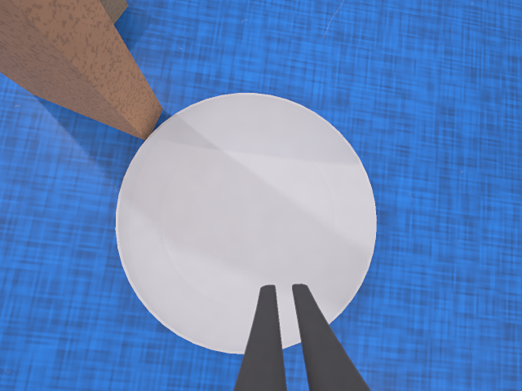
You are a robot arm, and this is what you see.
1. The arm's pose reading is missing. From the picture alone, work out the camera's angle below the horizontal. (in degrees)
~81 degrees
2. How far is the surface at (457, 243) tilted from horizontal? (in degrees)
~0 degrees
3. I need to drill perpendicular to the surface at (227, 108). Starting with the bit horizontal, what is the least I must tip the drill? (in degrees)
~69 degrees
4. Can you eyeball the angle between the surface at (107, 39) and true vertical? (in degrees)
~0 degrees
